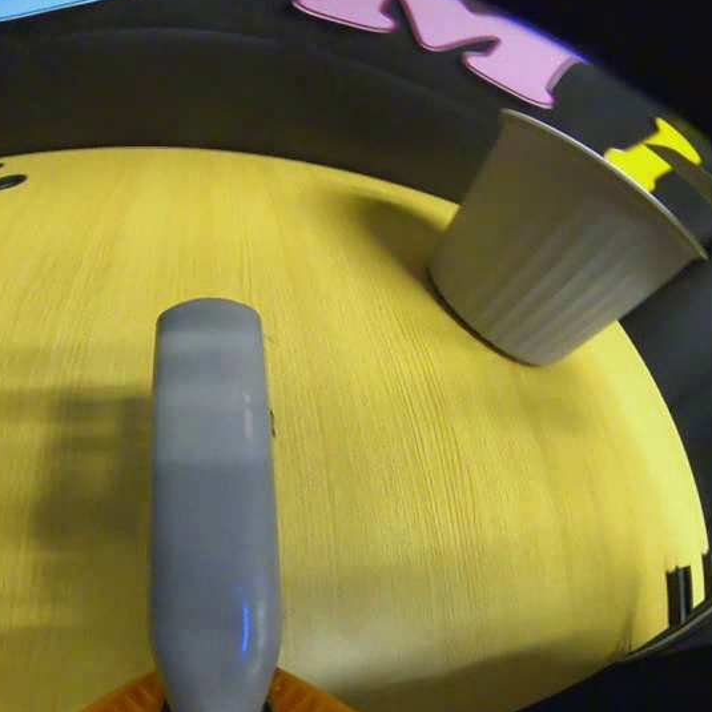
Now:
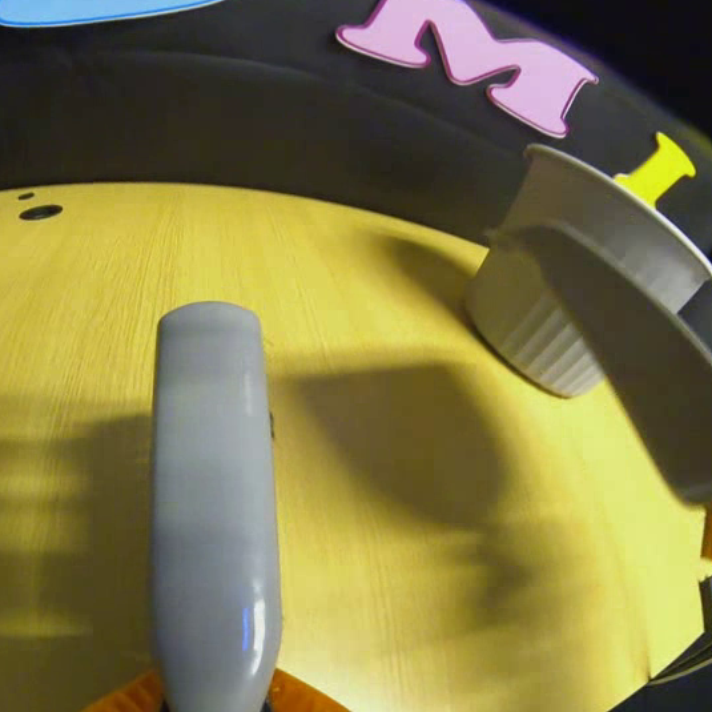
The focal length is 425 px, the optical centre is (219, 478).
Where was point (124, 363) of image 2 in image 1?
[58, 329]
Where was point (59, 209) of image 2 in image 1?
[24, 178]
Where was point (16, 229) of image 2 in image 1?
out of view
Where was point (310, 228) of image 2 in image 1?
[275, 188]
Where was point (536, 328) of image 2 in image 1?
[497, 290]
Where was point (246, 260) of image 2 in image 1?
[197, 222]
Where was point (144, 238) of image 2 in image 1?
[101, 205]
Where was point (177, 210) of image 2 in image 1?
[141, 175]
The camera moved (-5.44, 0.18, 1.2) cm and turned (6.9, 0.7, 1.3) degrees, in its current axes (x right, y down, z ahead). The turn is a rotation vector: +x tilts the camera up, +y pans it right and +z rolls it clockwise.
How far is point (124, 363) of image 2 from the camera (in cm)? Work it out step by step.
In image 1: (58, 329)
Lens distortion: too large to triangulate
Estimated depth ≈ 25.6 cm
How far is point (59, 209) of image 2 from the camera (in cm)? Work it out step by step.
In image 1: (24, 178)
Lens distortion: too large to triangulate
Estimated depth ≈ 38.8 cm
